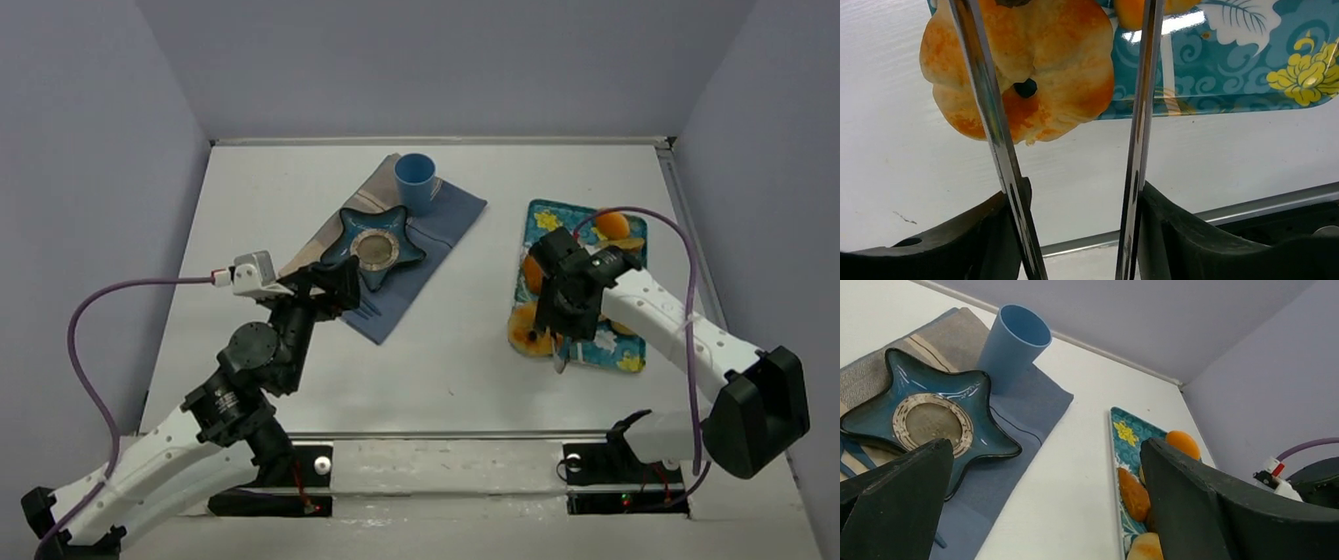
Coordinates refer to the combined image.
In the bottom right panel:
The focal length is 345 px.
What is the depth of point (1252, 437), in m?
0.837
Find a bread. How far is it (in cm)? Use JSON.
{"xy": [1132, 493], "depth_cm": 56.8}
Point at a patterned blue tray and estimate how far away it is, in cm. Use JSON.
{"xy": [1125, 431], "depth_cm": 70.0}
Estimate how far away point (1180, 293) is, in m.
0.777
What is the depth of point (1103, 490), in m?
0.566
